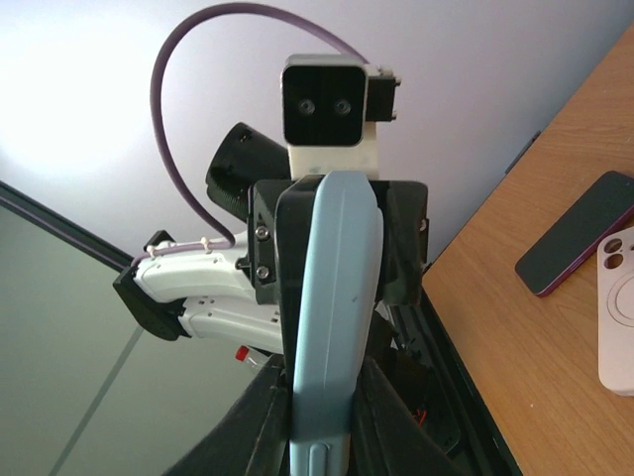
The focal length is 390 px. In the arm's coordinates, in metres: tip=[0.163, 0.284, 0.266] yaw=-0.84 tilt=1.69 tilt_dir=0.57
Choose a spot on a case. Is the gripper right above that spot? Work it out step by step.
Case: pixel (332, 298)
Where the gripper would land: below the picture
Gap right in the picture: about 0.022 m
Gap up in the picture: about -0.014 m (measured parallel to the ground, though from here the point appears above the landing spot)
Picture right, in the arm's axes = (cos(yaw), sin(yaw)) = (cos(-0.84), sin(-0.84)) = (0.667, -0.745)
Picture up, in the arm's axes = (-sin(yaw), cos(yaw)) = (0.745, 0.667)
Move = gap right * picture right + gap up * picture up = 0.022 * (0.667, -0.745) + (-0.014) * (0.745, 0.667) = (0.004, -0.026) m
New position = tip + move = (0.163, 0.284) + (0.004, -0.026) = (0.167, 0.258) m
Length of the move = sqrt(0.004^2 + (-0.026)^2) = 0.026 m
Lined up (within 0.02 m)? 0.026 >= 0.02, so no
